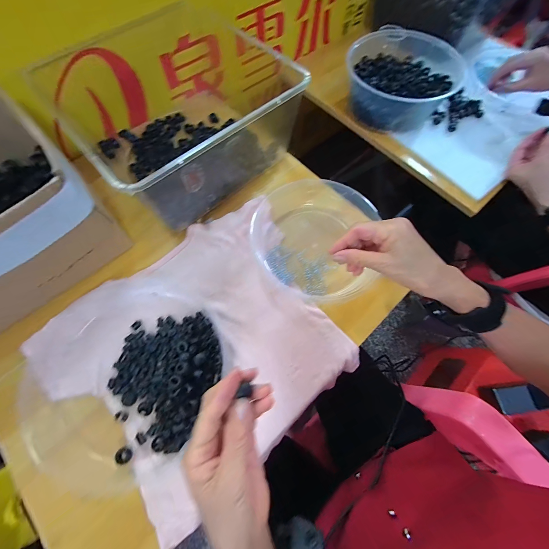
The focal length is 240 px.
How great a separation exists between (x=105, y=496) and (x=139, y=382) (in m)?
0.119

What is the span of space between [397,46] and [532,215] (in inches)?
20.63

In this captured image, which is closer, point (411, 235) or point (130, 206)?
point (411, 235)

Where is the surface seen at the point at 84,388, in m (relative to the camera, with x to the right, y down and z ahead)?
(-0.246, 0.147, 0.313)

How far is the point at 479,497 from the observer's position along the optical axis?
0.806 ft

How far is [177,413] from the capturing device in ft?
0.971

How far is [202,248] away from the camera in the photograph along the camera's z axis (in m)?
0.388

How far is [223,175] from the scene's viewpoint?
1.325 ft

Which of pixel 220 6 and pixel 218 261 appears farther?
pixel 220 6

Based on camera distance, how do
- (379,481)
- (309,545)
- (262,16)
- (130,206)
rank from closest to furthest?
(309,545)
(379,481)
(130,206)
(262,16)

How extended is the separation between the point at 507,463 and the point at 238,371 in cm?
40.6

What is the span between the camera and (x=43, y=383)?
311mm

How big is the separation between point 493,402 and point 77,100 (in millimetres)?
999

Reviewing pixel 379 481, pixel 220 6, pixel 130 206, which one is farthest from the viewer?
pixel 220 6

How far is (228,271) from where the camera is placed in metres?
0.375

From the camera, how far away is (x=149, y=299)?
35.8cm

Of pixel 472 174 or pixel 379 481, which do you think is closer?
pixel 379 481

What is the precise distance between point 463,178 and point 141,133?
0.713m

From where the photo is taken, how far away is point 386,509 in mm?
308

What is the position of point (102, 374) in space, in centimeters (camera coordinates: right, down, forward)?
(-22.4, 13.0, 31.7)

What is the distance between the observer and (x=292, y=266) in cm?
37.7

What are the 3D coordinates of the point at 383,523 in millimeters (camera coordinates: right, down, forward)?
(132, 301, 294)

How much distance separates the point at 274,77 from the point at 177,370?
70.4cm
